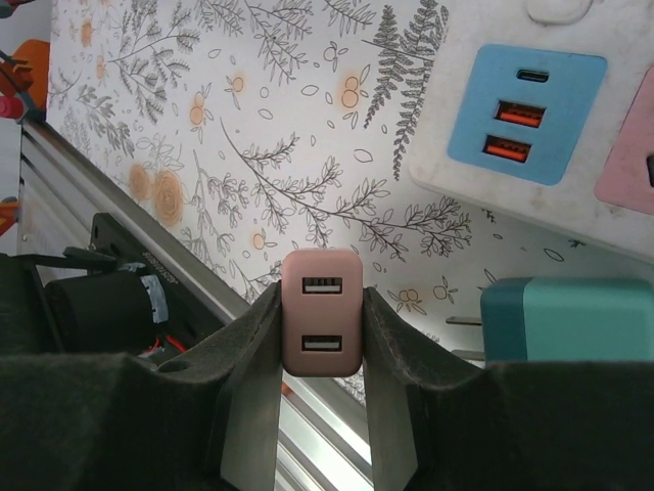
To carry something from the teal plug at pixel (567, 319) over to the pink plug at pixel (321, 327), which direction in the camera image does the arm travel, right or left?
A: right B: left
B
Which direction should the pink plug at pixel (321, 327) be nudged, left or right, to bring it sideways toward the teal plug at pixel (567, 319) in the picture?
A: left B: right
B
